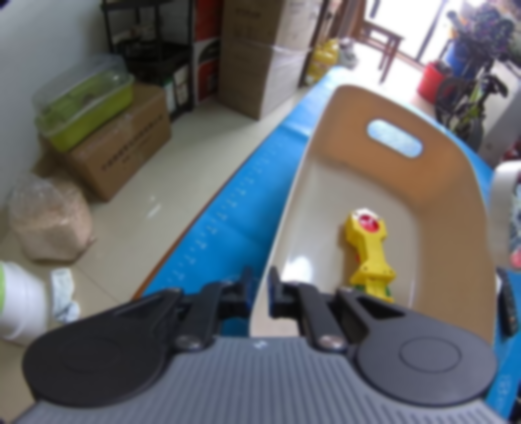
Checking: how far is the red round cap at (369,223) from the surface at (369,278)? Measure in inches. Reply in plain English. The red round cap at (369,223) and the surface at (369,278) sit about 2.6 inches from each other.
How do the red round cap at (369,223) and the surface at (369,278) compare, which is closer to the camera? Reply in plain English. Of the red round cap at (369,223) and the surface at (369,278), the shallower in depth is the surface at (369,278).
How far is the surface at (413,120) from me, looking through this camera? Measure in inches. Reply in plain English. Relative to the camera, the surface at (413,120) sits at a depth of 9.6 inches.
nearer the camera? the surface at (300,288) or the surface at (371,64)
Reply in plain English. The surface at (300,288) and the surface at (371,64) differ in depth, and the closer of them is the surface at (300,288).
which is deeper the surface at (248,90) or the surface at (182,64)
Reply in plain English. In this photo, of the surface at (248,90) and the surface at (182,64), the more distant one is the surface at (248,90).
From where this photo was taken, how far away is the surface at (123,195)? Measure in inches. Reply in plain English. The scene depth at the surface at (123,195) is 29.6 inches.
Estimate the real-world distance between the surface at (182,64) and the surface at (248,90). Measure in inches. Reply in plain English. The vector from the surface at (182,64) to the surface at (248,90) has a length of 11.9 inches.
